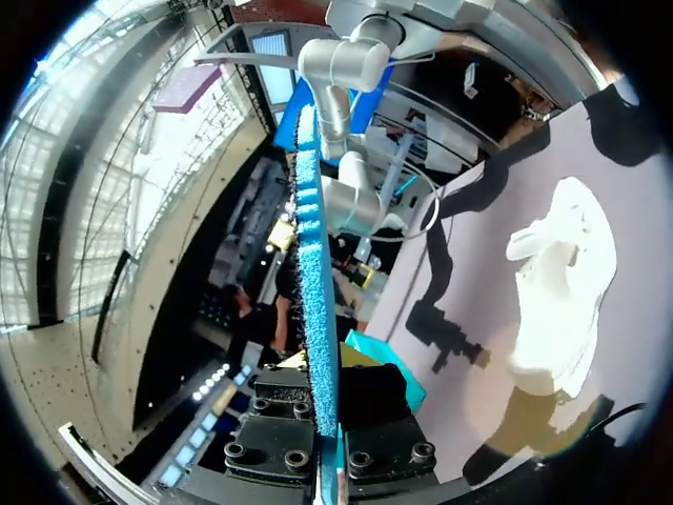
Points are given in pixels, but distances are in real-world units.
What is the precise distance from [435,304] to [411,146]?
8.348 feet

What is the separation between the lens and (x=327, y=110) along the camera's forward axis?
443 mm

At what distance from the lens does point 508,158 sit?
38.6 cm

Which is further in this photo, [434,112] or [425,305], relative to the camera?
[434,112]

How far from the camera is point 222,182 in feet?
16.59

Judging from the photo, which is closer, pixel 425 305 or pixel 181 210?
pixel 425 305

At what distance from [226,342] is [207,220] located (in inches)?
131.79

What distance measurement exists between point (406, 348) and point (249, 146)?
243.02 inches

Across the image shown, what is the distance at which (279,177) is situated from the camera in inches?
230.29

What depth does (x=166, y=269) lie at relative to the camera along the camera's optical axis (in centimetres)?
459.2

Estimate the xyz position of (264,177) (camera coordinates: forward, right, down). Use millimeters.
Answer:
(5762, -1957, -2253)

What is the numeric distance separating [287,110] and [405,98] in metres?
1.00

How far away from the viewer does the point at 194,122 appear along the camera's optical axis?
3677 mm

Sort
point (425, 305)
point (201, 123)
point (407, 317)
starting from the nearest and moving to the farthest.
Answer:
point (425, 305)
point (407, 317)
point (201, 123)

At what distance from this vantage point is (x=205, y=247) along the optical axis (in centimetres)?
531.2

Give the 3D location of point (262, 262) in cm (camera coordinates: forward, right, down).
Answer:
(564.9, -188.6, 13.0)

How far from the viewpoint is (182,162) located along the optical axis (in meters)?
4.17
